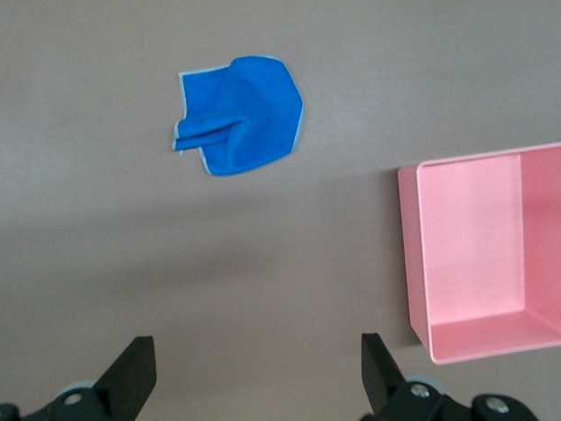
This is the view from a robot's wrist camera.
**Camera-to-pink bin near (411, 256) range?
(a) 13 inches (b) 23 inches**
b

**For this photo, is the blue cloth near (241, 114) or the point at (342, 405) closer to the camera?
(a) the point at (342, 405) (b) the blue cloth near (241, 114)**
b

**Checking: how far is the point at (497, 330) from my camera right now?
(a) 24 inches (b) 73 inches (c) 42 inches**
a

